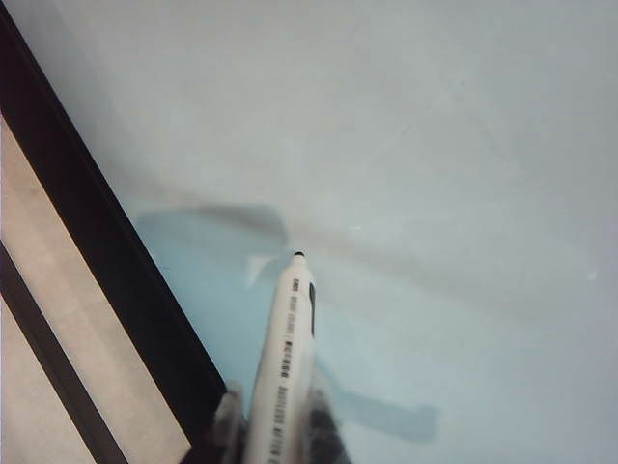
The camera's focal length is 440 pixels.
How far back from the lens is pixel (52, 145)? 30.1 cm
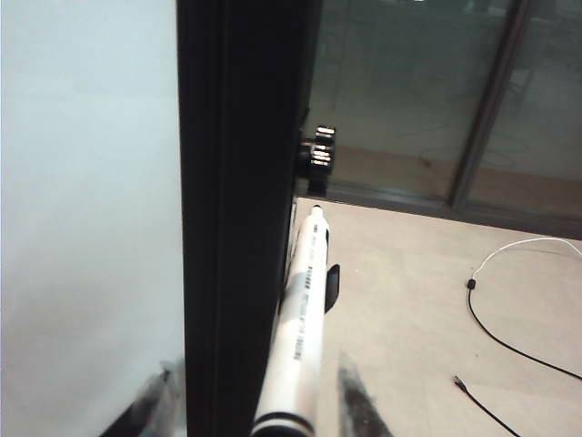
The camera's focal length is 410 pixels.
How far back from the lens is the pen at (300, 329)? 12.7 cm
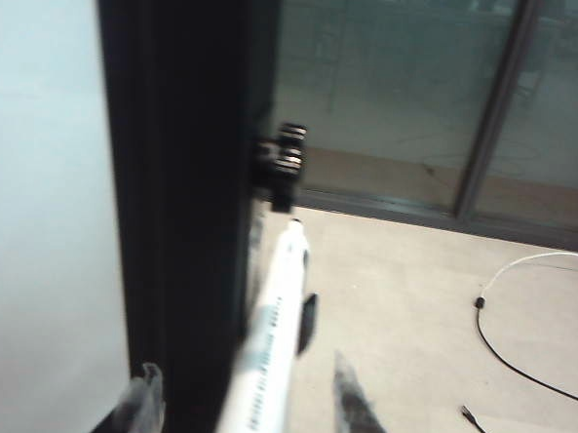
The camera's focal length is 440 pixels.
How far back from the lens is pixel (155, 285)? 11.6 cm
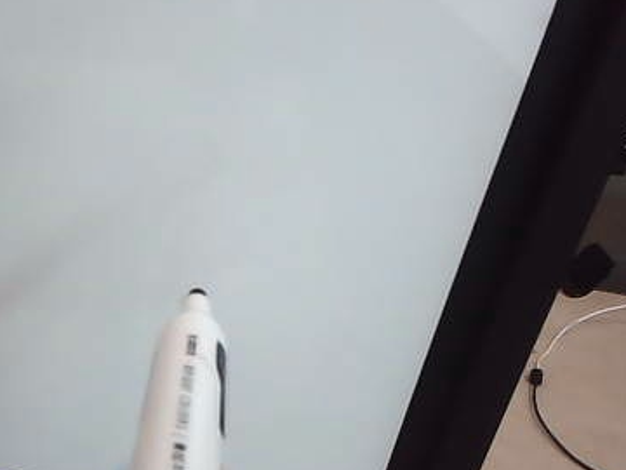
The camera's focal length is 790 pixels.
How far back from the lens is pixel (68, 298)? 33.3 cm
